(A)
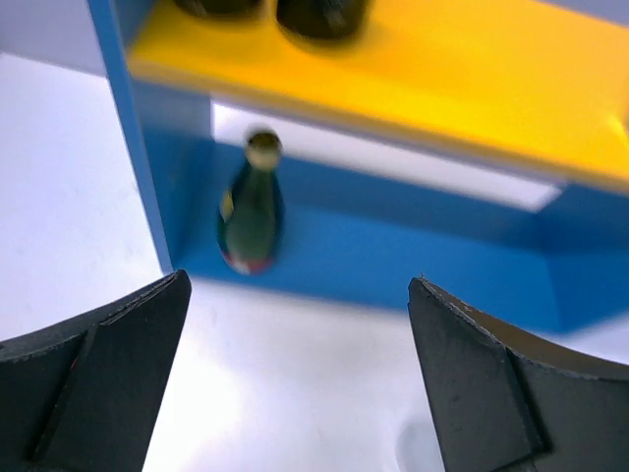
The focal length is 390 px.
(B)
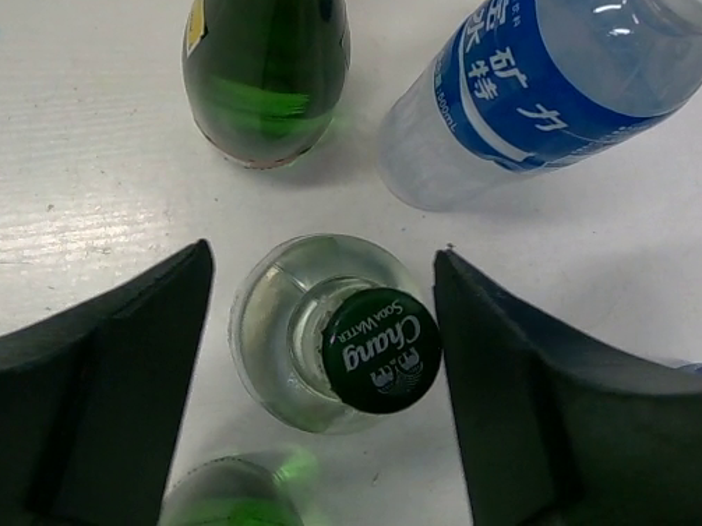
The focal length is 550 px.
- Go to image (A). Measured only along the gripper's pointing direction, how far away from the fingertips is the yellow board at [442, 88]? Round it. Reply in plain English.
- The axial distance from the jaws to the yellow board at [442, 88] is 14 cm.
